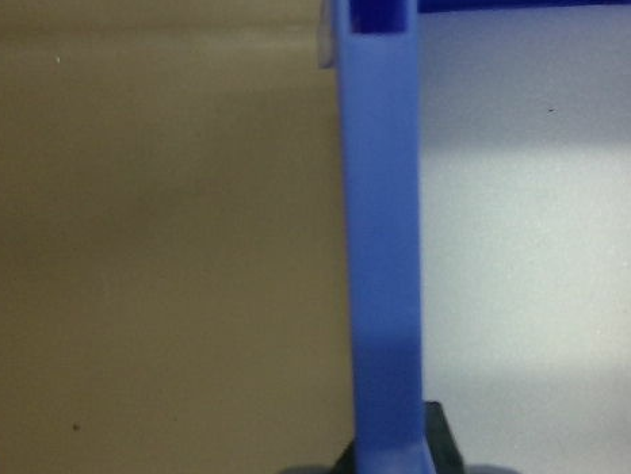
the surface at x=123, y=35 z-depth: 288 mm
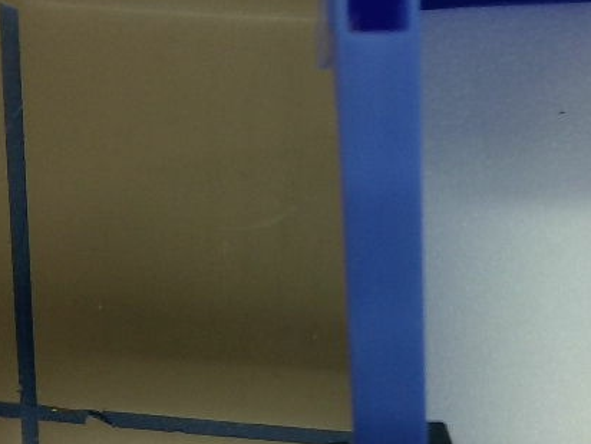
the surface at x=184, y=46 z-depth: 353 mm
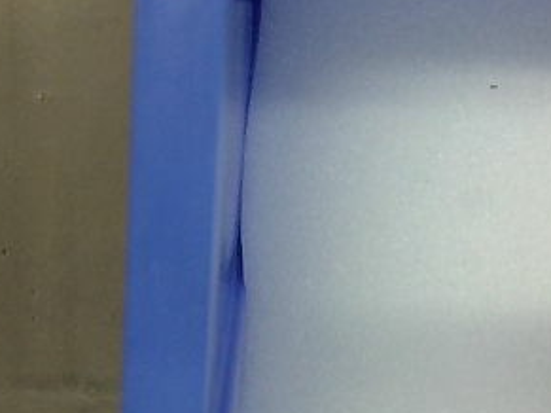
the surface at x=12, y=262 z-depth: 256 mm
